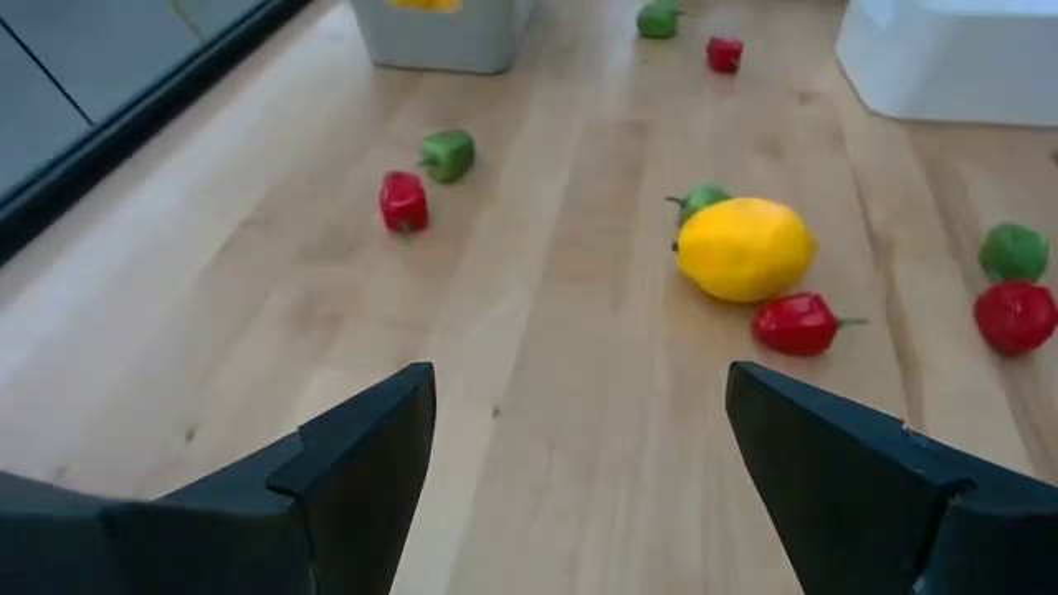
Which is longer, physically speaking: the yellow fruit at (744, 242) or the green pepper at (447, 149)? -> yellow fruit
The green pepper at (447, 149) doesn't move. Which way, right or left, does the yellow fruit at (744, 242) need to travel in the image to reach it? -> left
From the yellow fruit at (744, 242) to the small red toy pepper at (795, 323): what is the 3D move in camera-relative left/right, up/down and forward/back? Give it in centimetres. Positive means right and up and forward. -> (2.3, -4.0, -0.5)
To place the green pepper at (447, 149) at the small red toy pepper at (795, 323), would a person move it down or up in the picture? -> down
